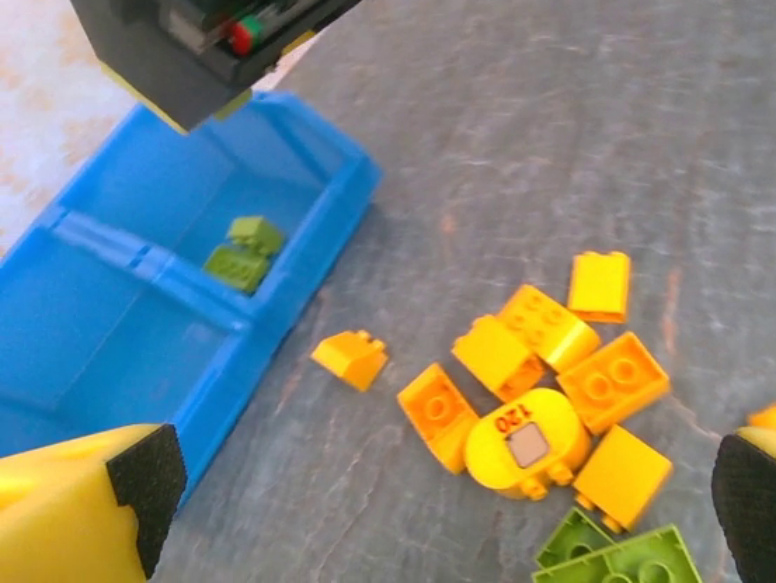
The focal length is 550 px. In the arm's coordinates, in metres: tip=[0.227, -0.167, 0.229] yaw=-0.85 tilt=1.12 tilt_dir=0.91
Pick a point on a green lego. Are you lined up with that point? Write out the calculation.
Green lego: at (576, 537)
Going straight down, the gripper lands at: (612, 566)
Gap right in the picture ≈ -0.018 m
Gap up in the picture ≈ 0.016 m
Picture right, in the arm's axes = (cos(yaw), sin(yaw)) = (cos(-0.85), sin(-0.85)) = (0.660, -0.751)
Picture up, in the arm's axes = (-sin(yaw), cos(yaw)) = (0.751, 0.660)
Move = gap right × picture right + gap up × picture up = -0.018 × (0.660, -0.751) + 0.016 × (0.751, 0.660) = (0.000, 0.024) m
New position = tip + move = (0.227, -0.167) + (0.000, 0.024) = (0.227, -0.143) m
Distance to move = √(0.000² + 0.024²) = 0.024 m
Lined up (within 0.02 m)? 0.024 ≥ 0.02, so no
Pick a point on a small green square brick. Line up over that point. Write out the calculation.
Small green square brick: at (235, 267)
Going straight down, the gripper lands at: (612, 566)
Gap right in the picture ≈ -0.281 m
Gap up in the picture ≈ 0.240 m
Picture right, in the arm's axes = (cos(yaw), sin(yaw)) = (cos(-0.85), sin(-0.85)) = (0.660, -0.751)
Picture up, in the arm's axes = (-sin(yaw), cos(yaw)) = (0.751, 0.660)
Move = gap right × picture right + gap up × picture up = -0.281 × (0.660, -0.751) + 0.240 × (0.751, 0.660) = (-0.005, 0.369) m
New position = tip + move = (0.227, -0.167) + (-0.005, 0.369) = (0.222, 0.202) m
Distance to move = √((-0.005)² + 0.369²) = 0.369 m
Already lined up (within 0.02 m)? 0.369 ≥ 0.02, so no
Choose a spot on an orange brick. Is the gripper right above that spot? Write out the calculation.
Orange brick: at (619, 380)
Going straight down, the gripper lands at: (612, 566)
Gap right in the picture ≈ 0.016 m
Gap up in the picture ≈ 0.088 m
Picture right, in the arm's axes = (cos(yaw), sin(yaw)) = (cos(-0.85), sin(-0.85)) = (0.660, -0.751)
Picture up, in the arm's axes = (-sin(yaw), cos(yaw)) = (0.751, 0.660)
Move = gap right × picture right + gap up × picture up = 0.016 × (0.660, -0.751) + 0.088 × (0.751, 0.660) = (0.077, 0.046) m
New position = tip + move = (0.227, -0.167) + (0.077, 0.046) = (0.304, -0.121) m
Distance to move = √(0.077² + 0.046²) = 0.090 m
Lined up (within 0.02 m)? 0.090 ≥ 0.02, so no
